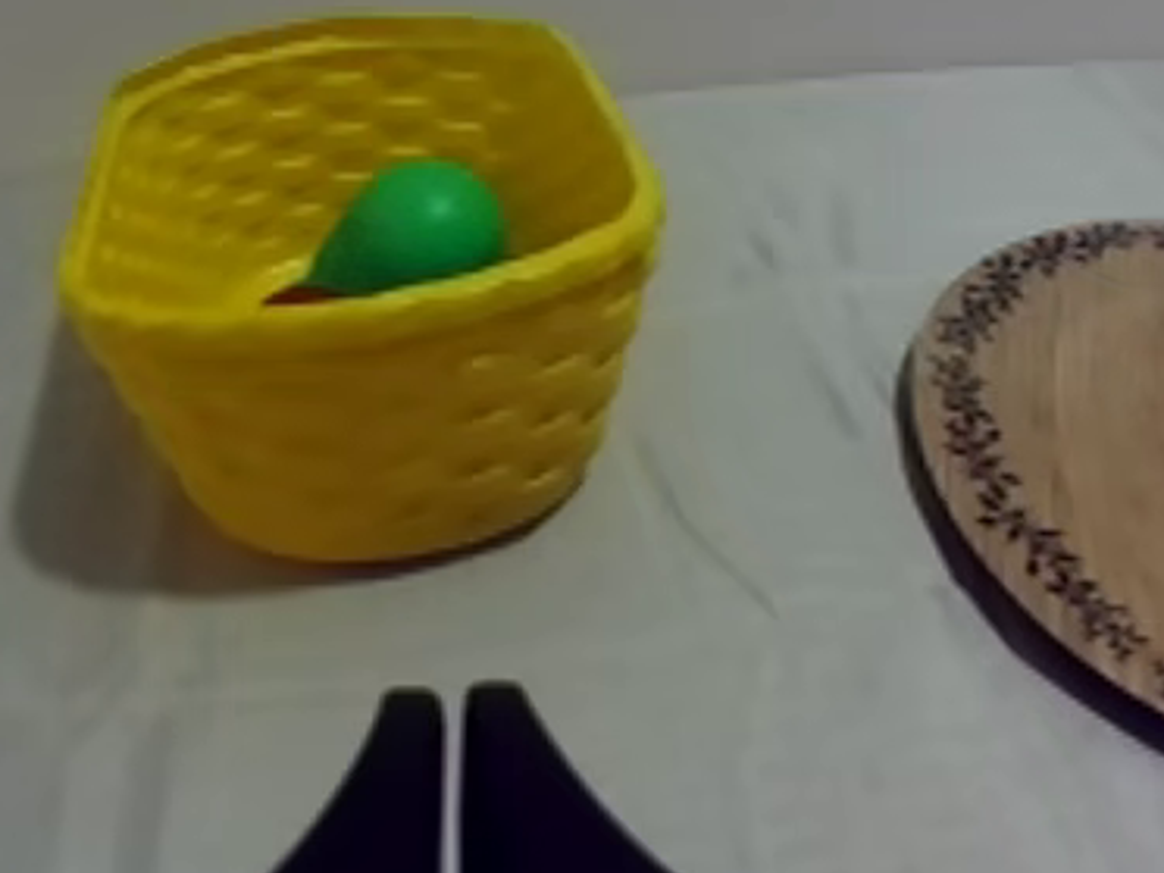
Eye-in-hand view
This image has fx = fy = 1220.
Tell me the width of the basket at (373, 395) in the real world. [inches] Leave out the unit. 7
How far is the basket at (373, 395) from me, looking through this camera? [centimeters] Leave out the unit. 33
